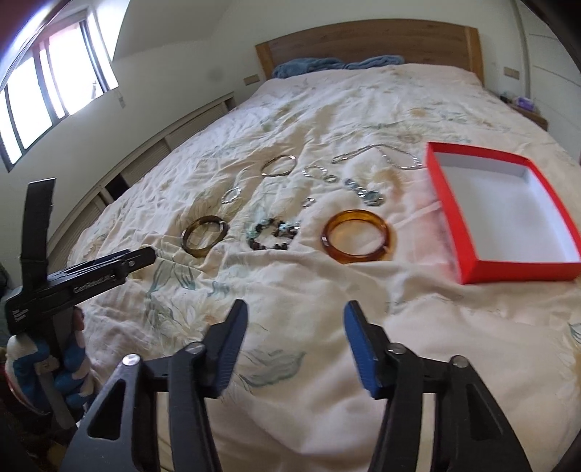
How far into the scene is pixel (356, 415), counting from the camera (mm)? No need to be exact. Don't use digits.
Answer:
One hundred twenty millimetres.
Pixel (196, 121): less than 1000 millimetres from camera? True or false?
Answer:
False.
Which of pixel (351, 175) and pixel (332, 95) is at the front, depth-wise?
Answer:
Pixel (351, 175).
From this vantage point, how far off is pixel (212, 109) (mm)? No need to be exact. Don't use digits.
Answer:
One thousand seven hundred thirteen millimetres.
What distance is pixel (189, 247) from the camera at (mm)? No need to be exact. Don't use digits.
Answer:
Three hundred seven millimetres.
What distance is pixel (128, 153) from the camera at (mm)? No need to be exact. Don't use digits.
Answer:
One thousand one hundred fourteen millimetres.
What's the 3D distance pixel (351, 175) to pixel (196, 121) (mm)? No need to be exact. Don't use digits.
Answer:
One thousand eight hundred seventy-five millimetres.
